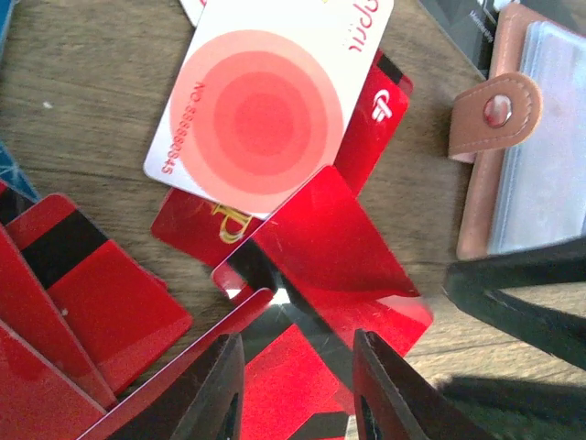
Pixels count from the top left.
[INFO] d(the wooden bench located at 83,100, the white card located at 266,100): 2 inches.
[INFO] camera-to-white card located at 266,100 distance: 4 inches.
[INFO] closest to lens, the red card located at 320,237 or the card holder located at 526,174: The red card.
[INFO] more distant of the spot at 459,299 / the spot at 467,379: The spot at 459,299.
[INFO] less depth (the wooden bench located at 83,100 vs the spot at 345,269): The wooden bench located at 83,100.
[INFO] camera-nearest of the spot at 69,312 and the spot at 486,271: The spot at 69,312.
[INFO] the spot at 158,386 z distance from camera: 4 inches.
[INFO] measured depth of the spot at 127,366: 4 inches.
